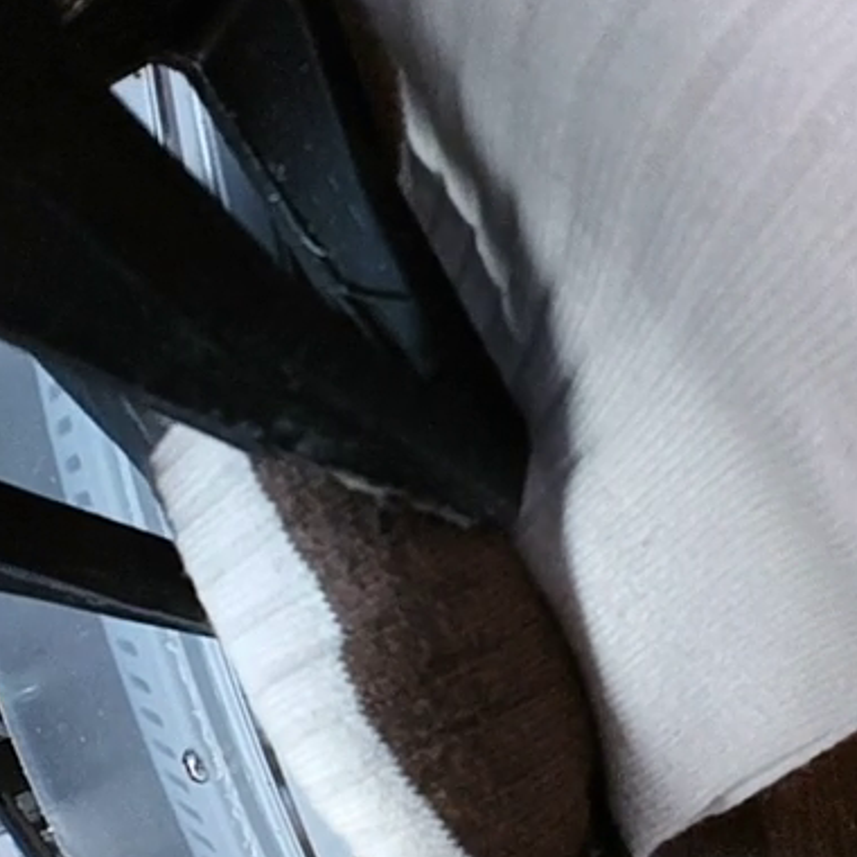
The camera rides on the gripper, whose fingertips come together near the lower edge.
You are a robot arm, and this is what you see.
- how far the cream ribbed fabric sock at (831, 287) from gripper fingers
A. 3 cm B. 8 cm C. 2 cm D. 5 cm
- B
